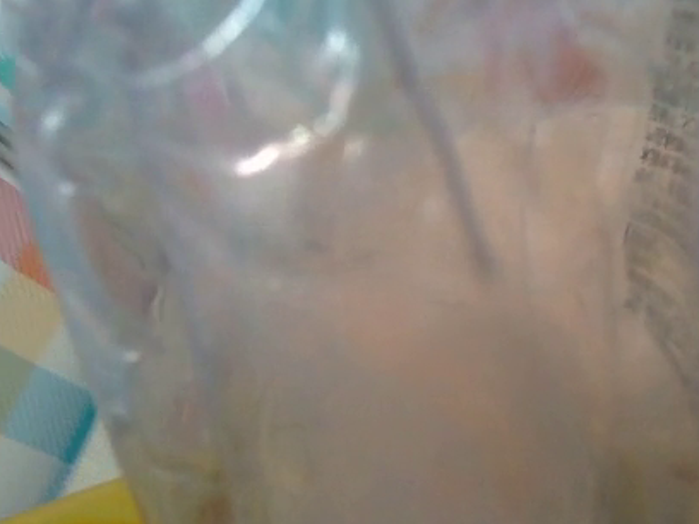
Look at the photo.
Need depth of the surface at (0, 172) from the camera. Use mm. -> 865mm
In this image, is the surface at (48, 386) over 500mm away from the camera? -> yes
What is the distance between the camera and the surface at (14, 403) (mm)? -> 856mm
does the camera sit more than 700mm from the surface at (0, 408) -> yes
